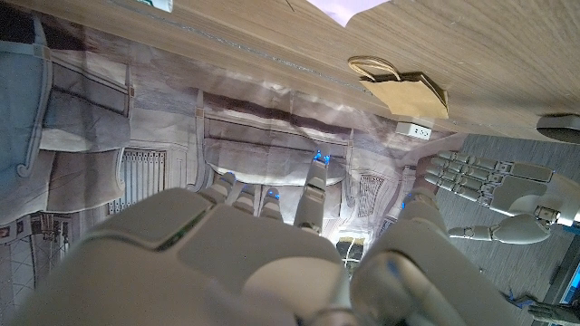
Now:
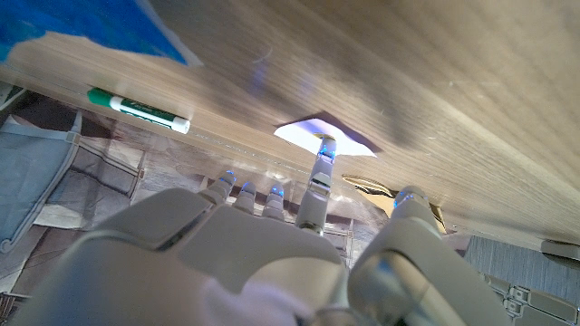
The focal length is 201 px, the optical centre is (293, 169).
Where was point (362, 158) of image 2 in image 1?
[376, 13]
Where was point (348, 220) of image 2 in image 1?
[348, 130]
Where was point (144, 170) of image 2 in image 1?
[133, 87]
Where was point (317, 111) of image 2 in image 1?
out of view
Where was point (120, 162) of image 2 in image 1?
[105, 78]
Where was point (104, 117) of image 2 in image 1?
[67, 22]
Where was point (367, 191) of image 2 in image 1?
[373, 80]
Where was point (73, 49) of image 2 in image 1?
out of view
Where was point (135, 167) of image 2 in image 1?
[123, 84]
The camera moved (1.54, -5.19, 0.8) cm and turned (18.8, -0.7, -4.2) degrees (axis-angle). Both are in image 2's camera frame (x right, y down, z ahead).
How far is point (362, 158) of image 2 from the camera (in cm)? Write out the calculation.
Same point in image 1: (376, 13)
Lens distortion: small, but non-square pixels can throw off triangulation
Estimated depth ≈ 21.6 cm
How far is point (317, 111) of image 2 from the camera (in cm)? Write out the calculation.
Same point in image 1: out of view, so can't triangulate
Estimated depth ≈ 13.5 cm
